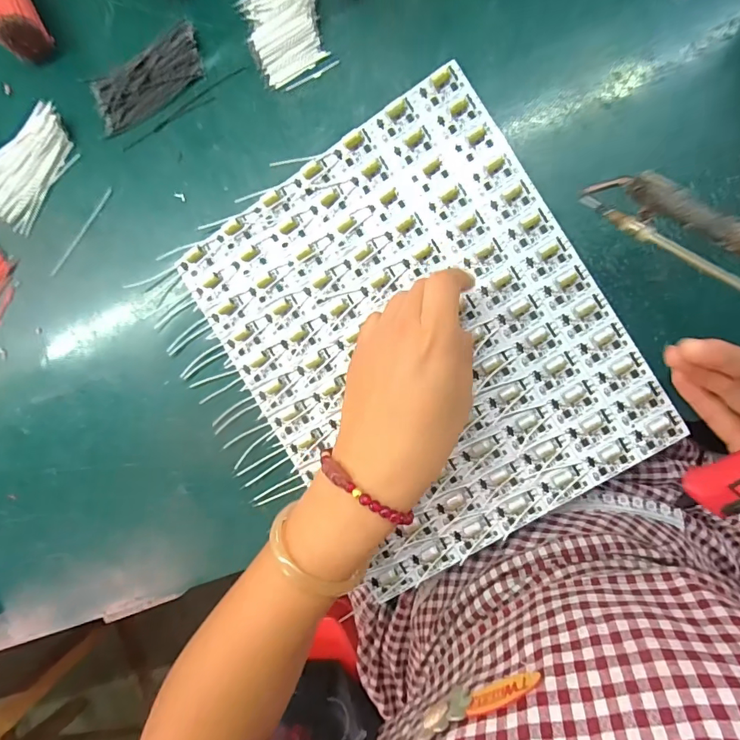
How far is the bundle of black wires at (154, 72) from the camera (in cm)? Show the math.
Endpoints: (98, 111), (198, 42)
Physical size ≈ 8.8 cm
Size in pixels = √((198 - 98)² + (111 - 42)²) = 121 px
Focal length ≈ 440 px
Depth = focal length × physical size / size in pixels = 440 × 8.8 / 121 = 32.0 cm
